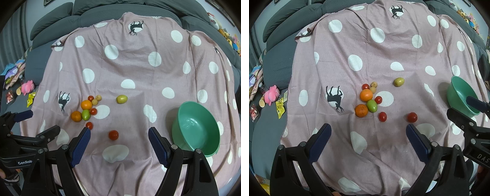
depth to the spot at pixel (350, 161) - 20.0 cm.
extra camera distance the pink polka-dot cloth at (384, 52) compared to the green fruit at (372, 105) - 9.0 cm.
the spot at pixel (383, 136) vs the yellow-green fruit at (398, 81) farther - The yellow-green fruit at (398, 81).
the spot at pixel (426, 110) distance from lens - 27.2 cm.
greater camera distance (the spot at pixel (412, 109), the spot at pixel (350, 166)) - The spot at pixel (412, 109).
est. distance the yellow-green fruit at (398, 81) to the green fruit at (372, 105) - 14.9 cm.
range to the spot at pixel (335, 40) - 31.3 cm.
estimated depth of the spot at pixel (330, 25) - 28.0 cm.
